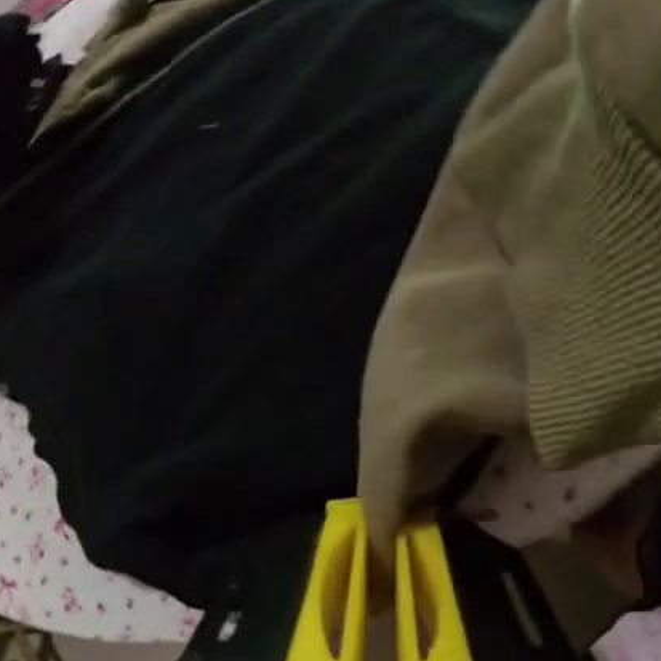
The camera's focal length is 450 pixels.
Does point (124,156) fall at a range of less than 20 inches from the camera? Yes.
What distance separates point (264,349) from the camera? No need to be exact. 10 inches.
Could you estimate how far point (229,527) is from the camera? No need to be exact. 9 inches.
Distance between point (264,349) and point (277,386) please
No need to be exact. 1 inch.
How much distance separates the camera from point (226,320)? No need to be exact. 11 inches.
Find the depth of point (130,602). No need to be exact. 9 inches.
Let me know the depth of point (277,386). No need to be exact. 10 inches.
